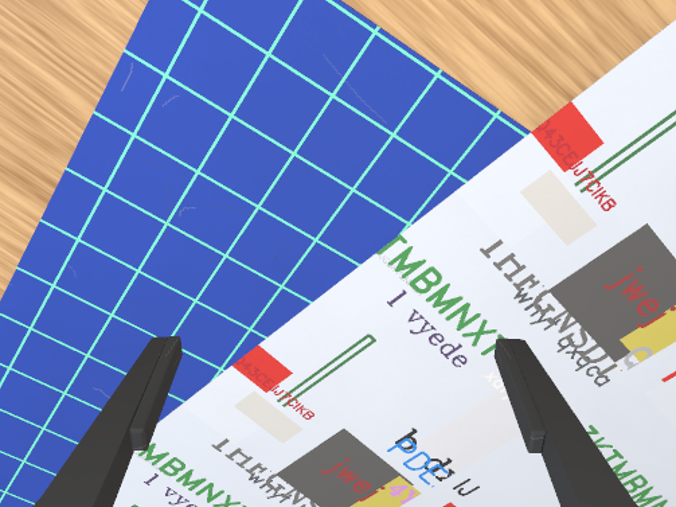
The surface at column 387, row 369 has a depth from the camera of 21.2 centimetres.
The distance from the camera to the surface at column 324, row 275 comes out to 19.4 centimetres.
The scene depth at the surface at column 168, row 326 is 20.5 centimetres.
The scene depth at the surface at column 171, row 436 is 22.9 centimetres.
